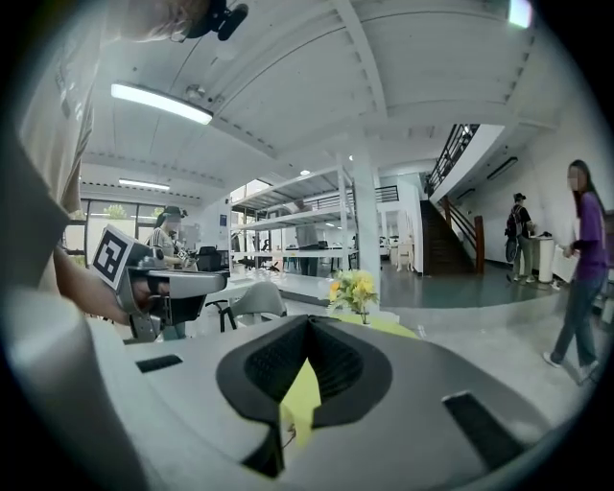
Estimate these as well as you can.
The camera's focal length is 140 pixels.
The distance separating point (197, 283) and the flowers at pixel (354, 289) is roughly 0.44 m.
The camera is separated from the flowers at pixel (354, 289) by 0.46 m.
Point (416, 247) is at a depth of 3.05 m.
